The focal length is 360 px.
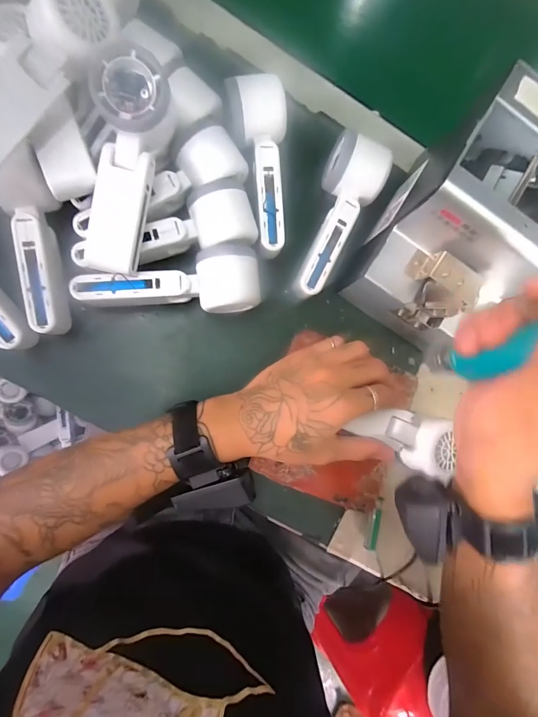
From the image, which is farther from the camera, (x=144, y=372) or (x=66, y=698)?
(x=144, y=372)

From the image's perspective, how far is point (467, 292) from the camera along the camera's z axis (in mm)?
300

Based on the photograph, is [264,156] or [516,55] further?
[516,55]

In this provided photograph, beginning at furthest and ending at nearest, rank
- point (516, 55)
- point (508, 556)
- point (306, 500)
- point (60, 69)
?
1. point (516, 55)
2. point (306, 500)
3. point (60, 69)
4. point (508, 556)

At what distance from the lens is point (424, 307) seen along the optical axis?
321mm

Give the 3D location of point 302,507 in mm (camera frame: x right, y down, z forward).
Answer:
(36, 160, 385)

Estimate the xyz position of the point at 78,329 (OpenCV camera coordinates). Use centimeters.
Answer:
(-18.3, -2.8, 34.4)

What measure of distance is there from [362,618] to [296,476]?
965 millimetres

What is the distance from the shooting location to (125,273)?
30.2 centimetres

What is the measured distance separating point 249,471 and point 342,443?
8.9 cm

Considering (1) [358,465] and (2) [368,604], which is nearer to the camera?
(1) [358,465]

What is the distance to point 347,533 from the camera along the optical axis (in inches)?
14.97

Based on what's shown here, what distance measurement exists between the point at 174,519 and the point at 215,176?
1.303 ft

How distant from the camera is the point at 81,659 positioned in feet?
0.805

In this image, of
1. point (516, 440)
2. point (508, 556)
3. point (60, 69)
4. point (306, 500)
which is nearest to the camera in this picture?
point (516, 440)

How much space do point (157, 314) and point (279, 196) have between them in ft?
0.538

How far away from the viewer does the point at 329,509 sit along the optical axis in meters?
0.381

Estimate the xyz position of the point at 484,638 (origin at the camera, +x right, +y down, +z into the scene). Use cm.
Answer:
(16.1, 20.9, 26.7)

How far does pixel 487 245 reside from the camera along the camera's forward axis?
0.914ft

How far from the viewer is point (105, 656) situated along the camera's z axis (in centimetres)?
25.2

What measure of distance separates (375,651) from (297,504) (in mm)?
584

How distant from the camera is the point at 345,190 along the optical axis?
1.157 ft

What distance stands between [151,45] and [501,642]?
0.550 m
